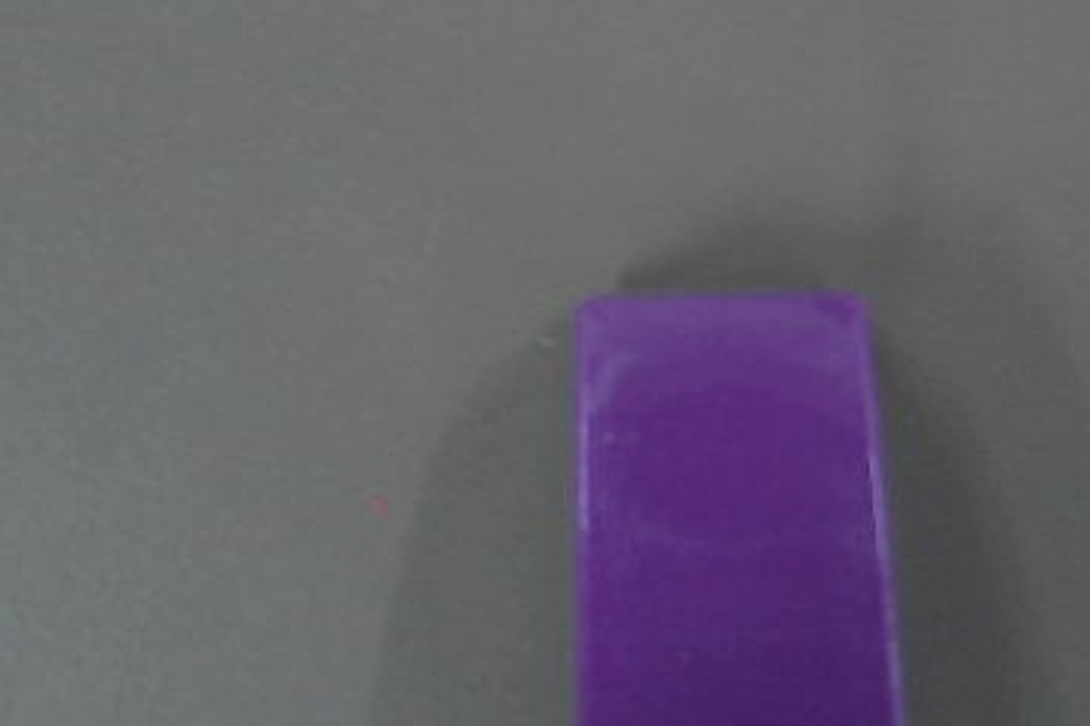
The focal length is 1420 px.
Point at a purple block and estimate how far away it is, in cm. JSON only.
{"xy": [739, 644], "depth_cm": 13.8}
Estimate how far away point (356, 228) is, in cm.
17.7
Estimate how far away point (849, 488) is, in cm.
14.3
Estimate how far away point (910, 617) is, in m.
0.170
